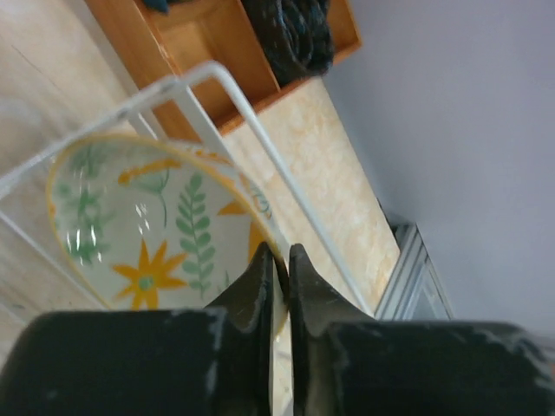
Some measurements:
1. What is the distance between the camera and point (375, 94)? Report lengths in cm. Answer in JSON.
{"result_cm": 46}
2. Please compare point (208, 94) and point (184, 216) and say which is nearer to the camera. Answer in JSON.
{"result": "point (184, 216)"}
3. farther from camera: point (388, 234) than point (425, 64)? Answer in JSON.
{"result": true}
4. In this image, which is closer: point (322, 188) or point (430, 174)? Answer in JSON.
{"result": "point (322, 188)"}
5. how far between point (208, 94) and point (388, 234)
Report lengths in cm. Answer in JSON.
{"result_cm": 35}
